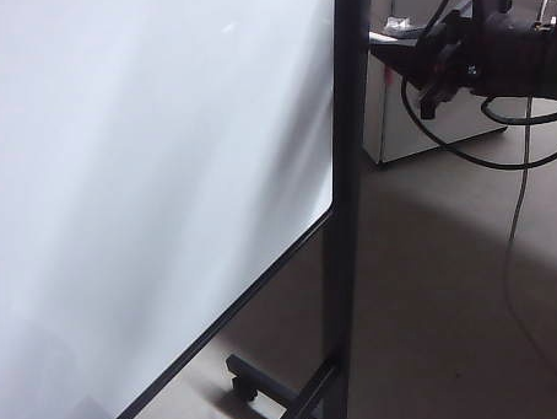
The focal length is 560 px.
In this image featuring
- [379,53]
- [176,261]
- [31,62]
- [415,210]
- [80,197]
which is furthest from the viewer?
[415,210]

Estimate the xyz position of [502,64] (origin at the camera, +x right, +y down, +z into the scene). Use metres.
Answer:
(0.175, -0.113, 0.434)

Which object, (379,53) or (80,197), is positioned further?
(379,53)

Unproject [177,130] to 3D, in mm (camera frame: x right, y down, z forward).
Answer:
(-68, -53, 386)

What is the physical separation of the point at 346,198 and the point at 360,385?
27.73 inches

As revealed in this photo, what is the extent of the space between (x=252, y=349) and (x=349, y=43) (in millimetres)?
942

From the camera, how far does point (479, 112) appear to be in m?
1.772

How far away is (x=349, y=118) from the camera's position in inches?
22.54

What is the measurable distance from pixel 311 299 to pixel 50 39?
118.3 cm

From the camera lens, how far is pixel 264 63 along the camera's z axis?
0.439m

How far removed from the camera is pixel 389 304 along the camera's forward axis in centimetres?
137.4

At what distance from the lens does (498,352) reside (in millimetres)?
1248

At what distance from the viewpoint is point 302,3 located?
45.0 centimetres

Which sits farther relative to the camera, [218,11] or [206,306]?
[206,306]

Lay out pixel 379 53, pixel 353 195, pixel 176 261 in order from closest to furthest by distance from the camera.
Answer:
pixel 176 261 → pixel 379 53 → pixel 353 195

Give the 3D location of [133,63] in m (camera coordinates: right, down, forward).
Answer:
(-0.084, -0.085, 0.337)

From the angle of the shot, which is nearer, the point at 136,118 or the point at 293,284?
the point at 136,118

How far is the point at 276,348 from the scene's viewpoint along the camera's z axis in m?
1.308

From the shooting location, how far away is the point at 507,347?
125.8cm

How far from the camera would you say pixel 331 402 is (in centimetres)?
98.4

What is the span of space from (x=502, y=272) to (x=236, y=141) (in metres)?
1.180

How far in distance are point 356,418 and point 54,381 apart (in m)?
0.905

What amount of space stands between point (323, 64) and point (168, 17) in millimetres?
197
